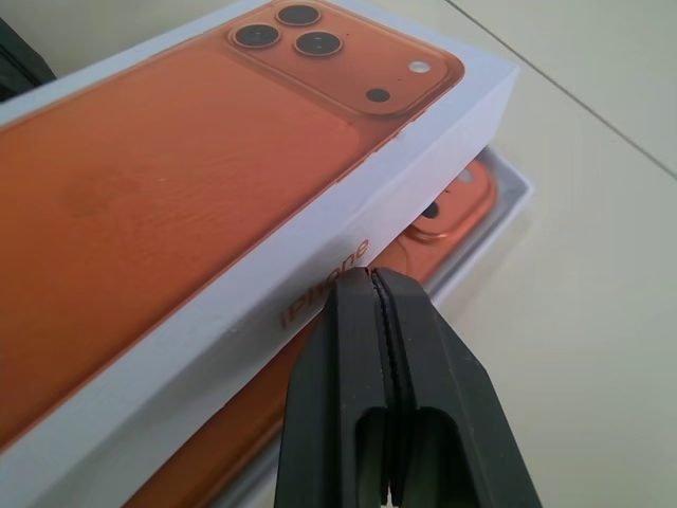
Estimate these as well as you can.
Query: Given 21 centimetres, is the phone @ (x=456, y=207) nearer the camera than that? (yes/no)
If something is missing from the image, reply 'can't see it'.
Result: Yes
Query: What depth would a depth sensor at the camera report for the box @ (x=506, y=207)? If something is missing from the image, reply 'can't see it'.
Result: I'd estimate 13.8 centimetres.
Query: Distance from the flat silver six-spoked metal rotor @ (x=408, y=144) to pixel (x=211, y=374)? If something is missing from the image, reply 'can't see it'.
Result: can't see it
Query: Do you think pixel (x=257, y=26) or pixel (x=72, y=238) is closer to the camera?
Result: Pixel (x=72, y=238), by the look of it.
